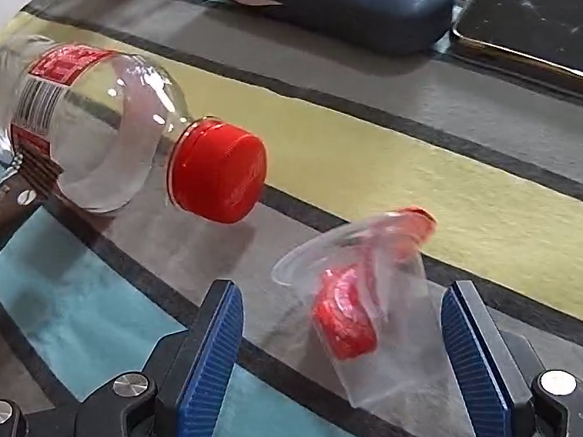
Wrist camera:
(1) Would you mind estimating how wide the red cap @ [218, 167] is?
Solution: The red cap @ [218, 167]: about 2.9 cm.
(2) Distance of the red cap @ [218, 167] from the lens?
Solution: Roughly 13.3 cm.
